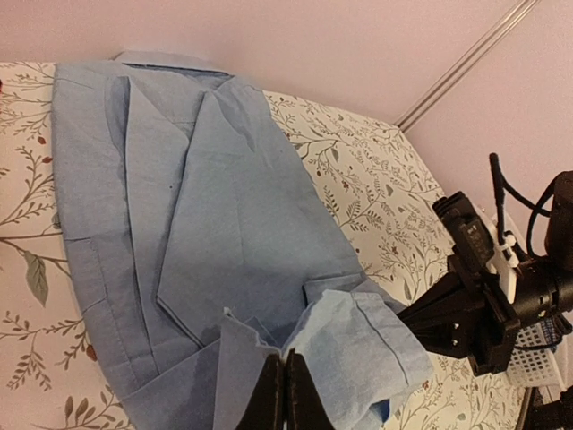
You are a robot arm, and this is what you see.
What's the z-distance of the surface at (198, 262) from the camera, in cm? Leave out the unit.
21.6
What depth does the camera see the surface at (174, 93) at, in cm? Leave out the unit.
29.5
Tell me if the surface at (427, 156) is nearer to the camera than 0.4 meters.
No.
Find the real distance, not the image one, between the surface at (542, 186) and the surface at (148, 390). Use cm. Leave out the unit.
79.3
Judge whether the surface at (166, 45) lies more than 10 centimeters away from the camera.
Yes.
